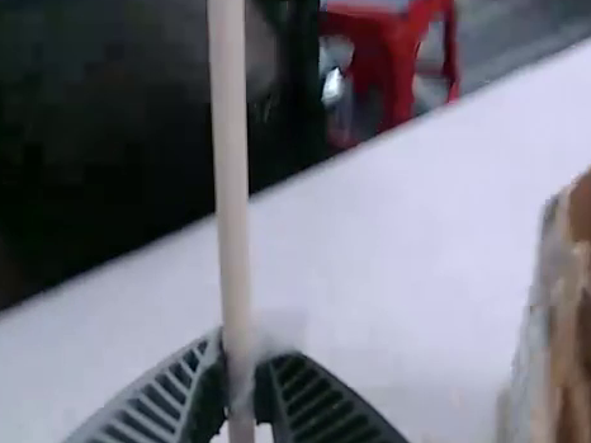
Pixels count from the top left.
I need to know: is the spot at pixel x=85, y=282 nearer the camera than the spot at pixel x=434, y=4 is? yep
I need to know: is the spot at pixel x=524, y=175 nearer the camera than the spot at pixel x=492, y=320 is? nope
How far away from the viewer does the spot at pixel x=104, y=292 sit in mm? 439
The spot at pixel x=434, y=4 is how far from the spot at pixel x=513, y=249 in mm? 852
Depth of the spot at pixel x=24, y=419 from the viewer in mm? 389
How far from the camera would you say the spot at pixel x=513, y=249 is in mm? 423
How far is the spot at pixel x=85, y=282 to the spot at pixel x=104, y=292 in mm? 21
